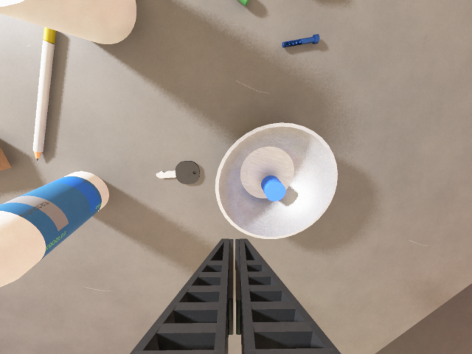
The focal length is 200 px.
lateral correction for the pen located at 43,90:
left
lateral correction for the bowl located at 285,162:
right
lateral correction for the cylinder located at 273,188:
right
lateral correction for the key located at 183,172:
left
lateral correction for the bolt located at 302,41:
right
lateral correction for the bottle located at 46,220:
left
